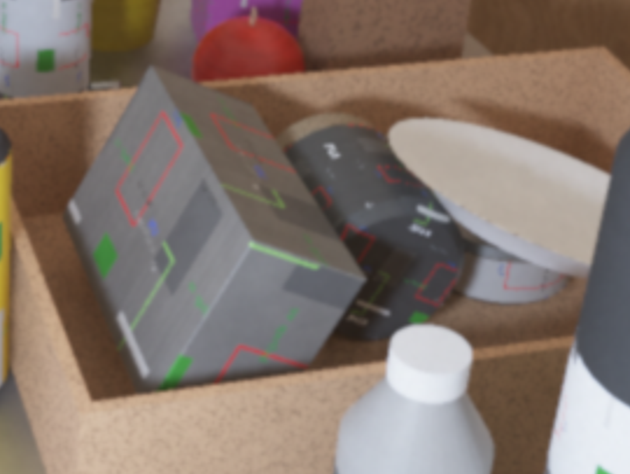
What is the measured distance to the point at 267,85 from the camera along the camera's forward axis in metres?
0.954

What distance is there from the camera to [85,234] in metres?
0.872

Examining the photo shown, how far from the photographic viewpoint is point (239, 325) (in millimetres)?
768

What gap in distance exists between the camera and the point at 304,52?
1067 millimetres

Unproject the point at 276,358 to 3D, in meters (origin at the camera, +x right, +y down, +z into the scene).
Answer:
(-0.017, 0.054, 0.786)

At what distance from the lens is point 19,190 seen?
935 mm

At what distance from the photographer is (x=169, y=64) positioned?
1119 mm

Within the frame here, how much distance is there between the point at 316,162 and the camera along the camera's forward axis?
0.874 metres

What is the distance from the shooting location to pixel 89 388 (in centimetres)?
83.0

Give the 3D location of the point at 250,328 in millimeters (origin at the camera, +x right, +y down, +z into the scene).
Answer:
(-28, 40, 771)

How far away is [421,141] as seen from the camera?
902 millimetres
